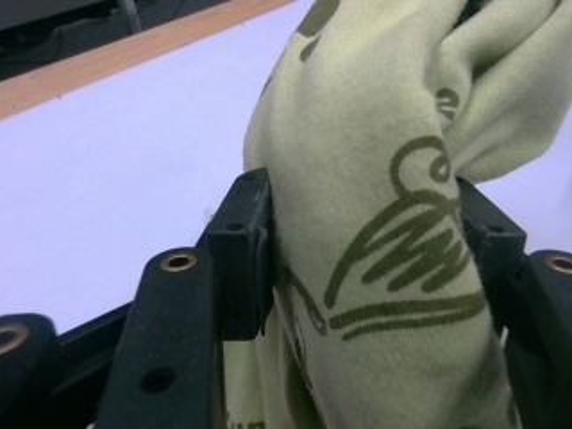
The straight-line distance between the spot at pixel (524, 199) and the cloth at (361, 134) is 234 millimeters.
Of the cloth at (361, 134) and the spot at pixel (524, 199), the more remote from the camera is the spot at pixel (524, 199).
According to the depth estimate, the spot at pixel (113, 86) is 367 millimeters from the camera.
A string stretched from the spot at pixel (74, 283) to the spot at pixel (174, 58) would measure 270 millimeters.
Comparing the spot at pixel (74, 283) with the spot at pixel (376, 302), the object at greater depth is the spot at pixel (74, 283).
